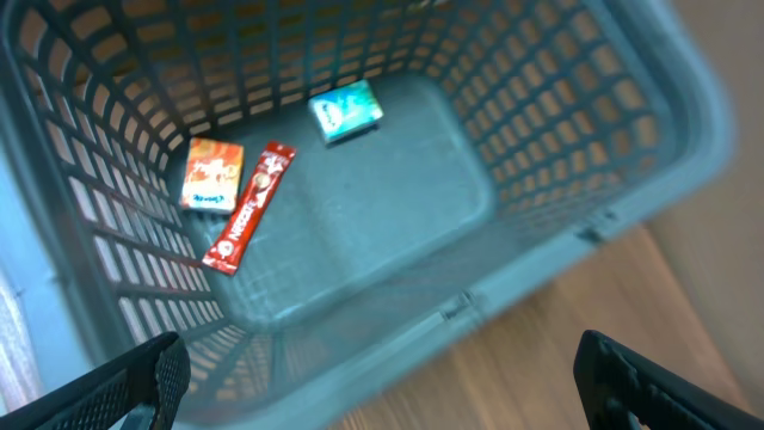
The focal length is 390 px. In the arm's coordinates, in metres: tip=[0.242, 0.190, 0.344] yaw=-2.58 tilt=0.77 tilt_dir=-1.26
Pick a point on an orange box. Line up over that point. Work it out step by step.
Orange box: pixel (216, 157)
Going straight down, the gripper lands at: (308, 335)
Gap right in the picture ≈ -0.105 m
Gap up in the picture ≈ 0.177 m
Picture right, in the arm's axes = (cos(yaw), sin(yaw)) = (cos(-2.58), sin(-2.58)) = (-0.846, -0.533)
Picture up, in the arm's axes = (-sin(yaw), cos(yaw)) = (0.533, -0.846)
Move = gap right × picture right + gap up × picture up = -0.105 × (-0.846, -0.533) + 0.177 × (0.533, -0.846) = (0.183, -0.094) m
Target = tip + move = (0.242, 0.190) + (0.183, -0.094) = (0.425, 0.096) m
Distance to move = √(0.183² + (-0.094)²) = 0.206 m
Lined up before moving (within 0.02 m)? 0.206 ≥ 0.02, so no
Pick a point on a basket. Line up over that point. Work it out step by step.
Basket: pixel (555, 127)
Going straight down, the gripper lands at: (308, 335)
Gap right in the picture ≈ 0.227 m
Gap up in the picture ≈ 0.202 m
Picture right, in the arm's axes = (cos(yaw), sin(yaw)) = (cos(-2.58), sin(-2.58)) = (-0.846, -0.533)
Picture up, in the arm's axes = (-sin(yaw), cos(yaw)) = (0.533, -0.846)
Move = gap right × picture right + gap up × picture up = 0.227 × (-0.846, -0.533) + 0.202 × (0.533, -0.846) = (-0.084, -0.292) m
Target = tip + move = (0.242, 0.190) + (-0.084, -0.292) = (0.158, -0.102) m
Distance to move = √((-0.084)² + (-0.292)²) = 0.304 m
Lined up before moving (within 0.02 m)? 0.304 ≥ 0.02, so no
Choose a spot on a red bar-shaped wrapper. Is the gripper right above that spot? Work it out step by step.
Red bar-shaped wrapper: pixel (223, 256)
Going straight down, the gripper lands at: (308, 335)
Gap right in the picture ≈ -0.088 m
Gap up in the picture ≈ 0.076 m
Picture right, in the arm's axes = (cos(yaw), sin(yaw)) = (cos(-2.58), sin(-2.58)) = (-0.846, -0.533)
Picture up, in the arm's axes = (-sin(yaw), cos(yaw)) = (0.533, -0.846)
Move = gap right × picture right + gap up × picture up = -0.088 × (-0.846, -0.533) + 0.076 × (0.533, -0.846) = (0.115, -0.017) m
Target = tip + move = (0.242, 0.190) + (0.115, -0.017) = (0.357, 0.173) m
Distance to move = √(0.115² + (-0.017)²) = 0.116 m
Lined up (within 0.02 m)? 0.116 ≥ 0.02, so no
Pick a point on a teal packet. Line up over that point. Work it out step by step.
Teal packet: pixel (346, 108)
Going straight down, the gripper lands at: (308, 335)
Gap right in the picture ≈ 0.029 m
Gap up in the picture ≈ 0.255 m
Picture right, in the arm's axes = (cos(yaw), sin(yaw)) = (cos(-2.58), sin(-2.58)) = (-0.846, -0.533)
Picture up, in the arm's axes = (-sin(yaw), cos(yaw)) = (0.533, -0.846)
Move = gap right × picture right + gap up × picture up = 0.029 × (-0.846, -0.533) + 0.255 × (0.533, -0.846) = (0.111, -0.231) m
Target = tip + move = (0.242, 0.190) + (0.111, -0.231) = (0.353, -0.041) m
Distance to move = √(0.111² + (-0.231)²) = 0.256 m
Lined up before moving (within 0.02 m)? 0.256 ≥ 0.02, so no
